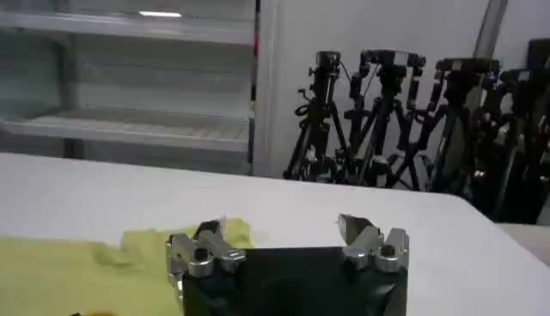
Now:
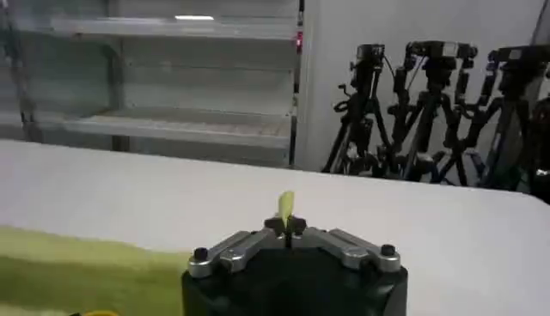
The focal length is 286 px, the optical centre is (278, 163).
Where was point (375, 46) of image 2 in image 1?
[330, 53]
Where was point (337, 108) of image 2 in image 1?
[298, 112]
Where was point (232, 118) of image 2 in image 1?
[193, 120]
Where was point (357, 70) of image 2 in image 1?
[316, 76]
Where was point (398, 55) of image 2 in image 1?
[354, 62]
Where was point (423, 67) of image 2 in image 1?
[377, 74]
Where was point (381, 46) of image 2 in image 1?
[336, 54]
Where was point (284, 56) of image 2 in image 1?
[241, 59]
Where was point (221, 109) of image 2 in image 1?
[181, 111]
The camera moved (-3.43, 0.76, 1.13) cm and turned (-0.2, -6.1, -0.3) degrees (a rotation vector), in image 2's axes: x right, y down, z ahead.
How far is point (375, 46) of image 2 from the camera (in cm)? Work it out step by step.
Match in image 1: (330, 53)
Lens distortion: small
Corrected for the turn = (330, 53) rotated by (0.2, 6.1, 0.3) degrees = (363, 49)
Parallax in x = 363 - 375 = -12 px
Pixels from centre = 363 - 278 = 85 px
Depth = (focal length * move right - pixels from centre * move ahead) / parallax = (286 * (-3.43) - 85 * 1.13) / (-12) = (-980.98 - 96.05) / (-12) = -1077.03 / (-12) = 89.8 cm
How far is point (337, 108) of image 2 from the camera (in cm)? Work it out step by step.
Match in image 1: (298, 112)
Lens distortion: small
Corrected for the turn = (298, 112) rotated by (0.2, 6.1, 0.3) degrees = (329, 110)
Parallax in x = 329 - 337 = -8 px, too small to triangulate
Depth by eye ~ 124.8 cm
